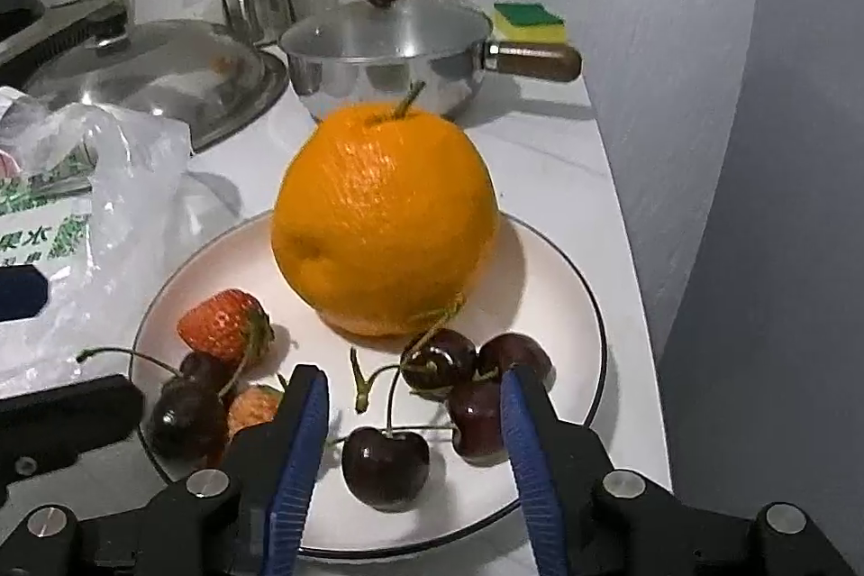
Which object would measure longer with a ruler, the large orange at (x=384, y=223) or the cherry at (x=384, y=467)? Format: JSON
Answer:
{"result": "large orange"}
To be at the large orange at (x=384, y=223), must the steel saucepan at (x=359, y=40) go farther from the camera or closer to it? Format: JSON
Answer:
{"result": "closer"}
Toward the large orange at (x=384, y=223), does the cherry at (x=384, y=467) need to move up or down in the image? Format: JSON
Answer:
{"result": "up"}
